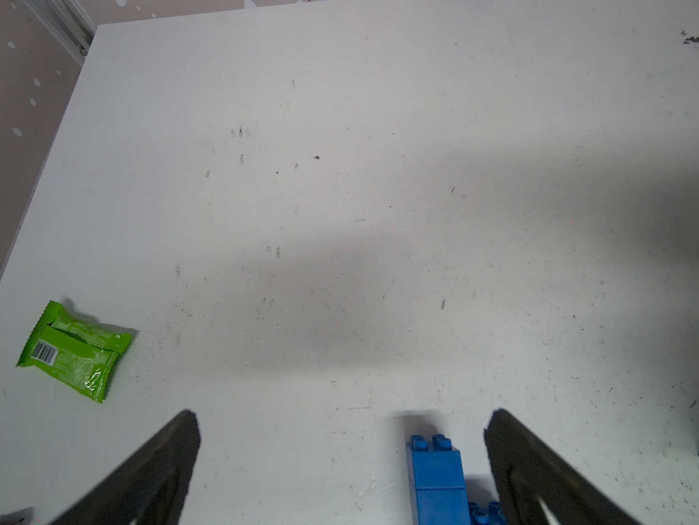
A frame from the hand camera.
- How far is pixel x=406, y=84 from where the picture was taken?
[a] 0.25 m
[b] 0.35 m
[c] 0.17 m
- [b]
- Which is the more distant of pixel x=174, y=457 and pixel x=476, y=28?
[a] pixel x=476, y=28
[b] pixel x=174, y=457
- [a]
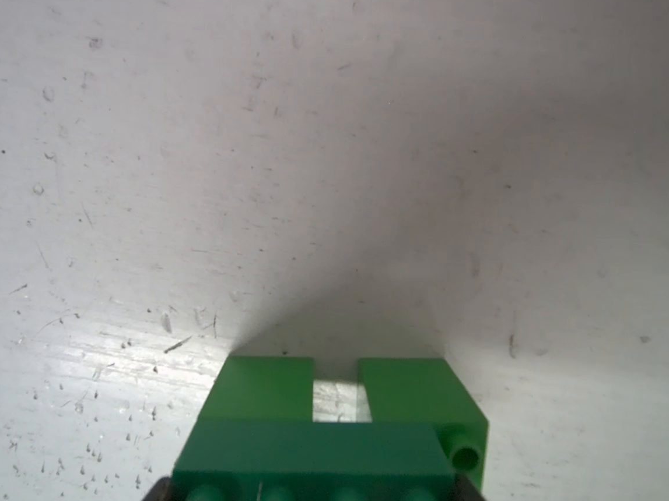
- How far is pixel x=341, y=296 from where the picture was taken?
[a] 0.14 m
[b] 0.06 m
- [a]
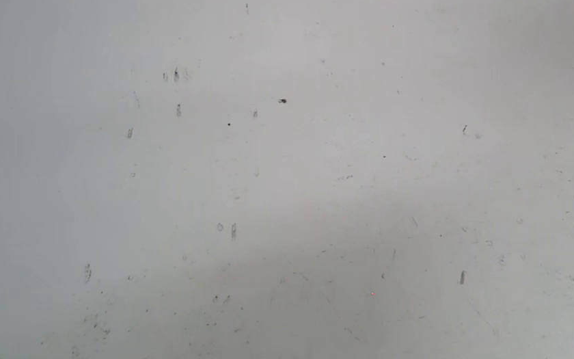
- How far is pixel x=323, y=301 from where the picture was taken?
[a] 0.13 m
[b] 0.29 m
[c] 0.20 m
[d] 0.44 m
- [b]
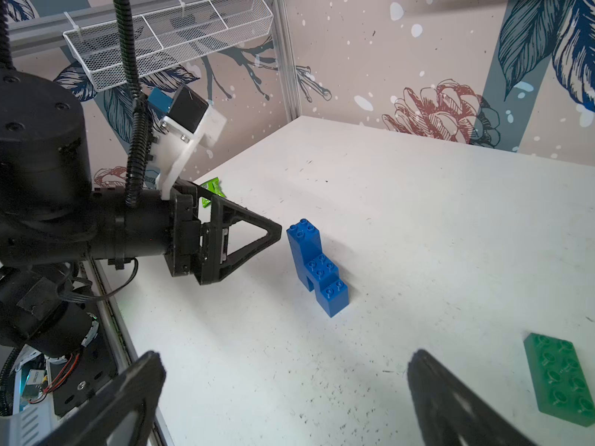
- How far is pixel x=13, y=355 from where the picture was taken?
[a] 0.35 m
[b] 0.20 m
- [a]
